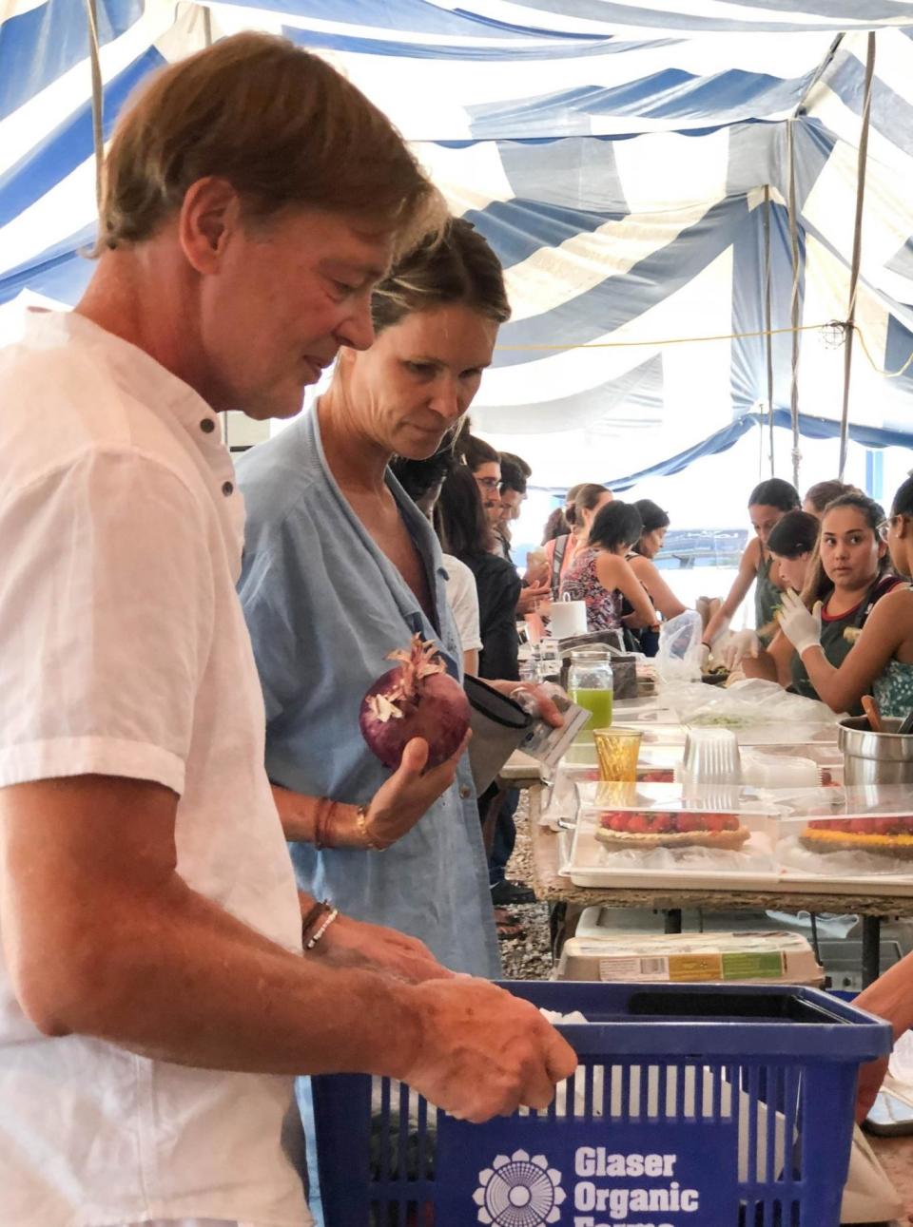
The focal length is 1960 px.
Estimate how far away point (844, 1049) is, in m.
1.48
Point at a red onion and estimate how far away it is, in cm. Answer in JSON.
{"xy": [415, 707], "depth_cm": 190.5}
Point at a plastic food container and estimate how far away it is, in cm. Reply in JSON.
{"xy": [692, 958], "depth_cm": 190.1}
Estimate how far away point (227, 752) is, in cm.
146.3
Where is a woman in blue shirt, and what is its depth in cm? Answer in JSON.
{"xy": [373, 595], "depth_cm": 199.4}
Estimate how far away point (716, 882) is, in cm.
236.0
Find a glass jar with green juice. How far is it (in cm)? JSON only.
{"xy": [592, 691], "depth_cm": 344.0}
